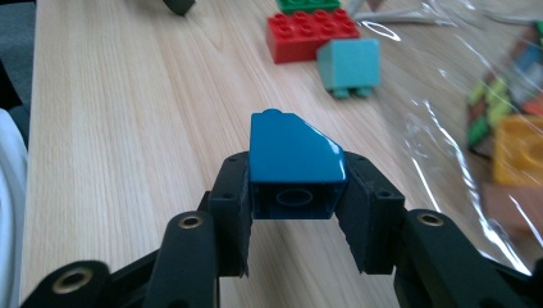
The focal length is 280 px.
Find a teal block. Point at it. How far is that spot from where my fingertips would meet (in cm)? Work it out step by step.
Where the fingertips would meet: pixel (293, 170), depth ≈ 11.2 cm
Teal block: pixel (347, 57), depth ≈ 17.4 cm
Forward = object depth - fingertip depth = 17.4 - 11.2 = 6.2 cm
Right of the fingertips ≈ 3.9 cm
Down from the fingertips ≈ -6.7 cm
Straight-line distance = √(forward² + right² + down²) = √(6.2² + 3.9² + (-6.7)²) = 9.9 cm
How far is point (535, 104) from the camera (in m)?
0.130
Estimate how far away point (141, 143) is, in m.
0.160
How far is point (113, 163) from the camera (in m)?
0.151
